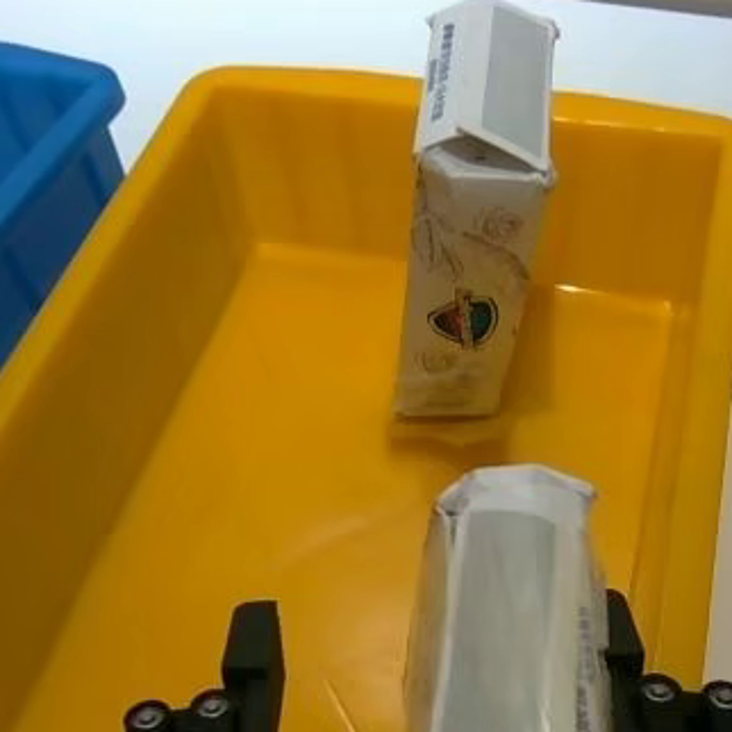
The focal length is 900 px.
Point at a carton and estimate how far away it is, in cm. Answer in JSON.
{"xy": [485, 167], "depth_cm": 20.8}
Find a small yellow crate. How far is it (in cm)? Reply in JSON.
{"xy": [187, 451], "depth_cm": 29.2}
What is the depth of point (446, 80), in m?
0.214
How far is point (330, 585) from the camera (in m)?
0.265
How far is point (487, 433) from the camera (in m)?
0.288
